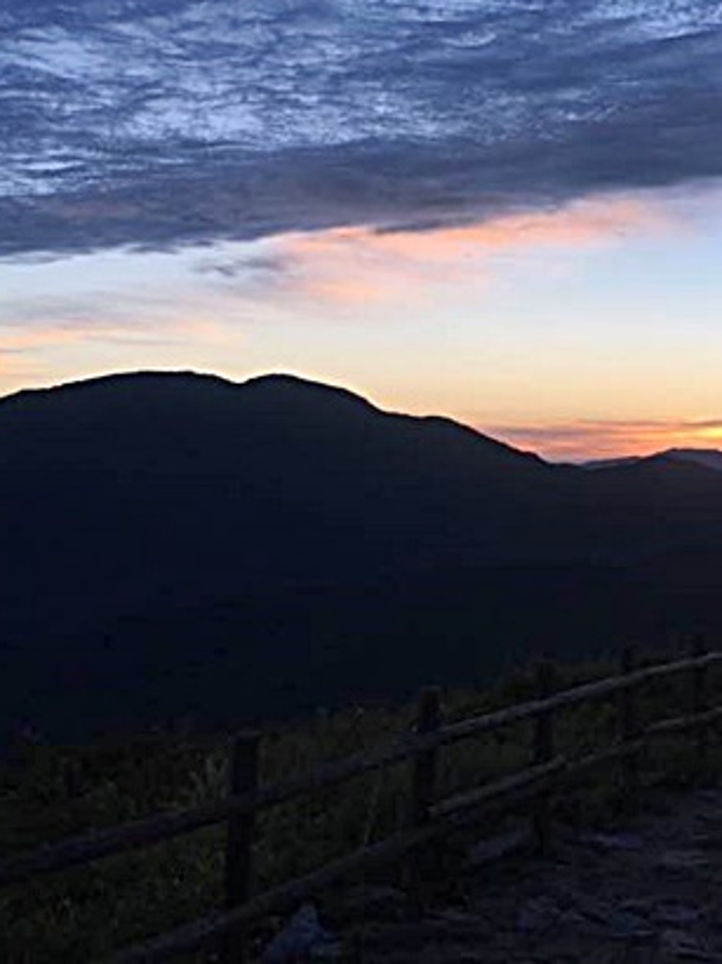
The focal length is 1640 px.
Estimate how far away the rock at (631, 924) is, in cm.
972.7
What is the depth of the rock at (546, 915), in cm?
985.9
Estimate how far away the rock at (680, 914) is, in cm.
1005.5
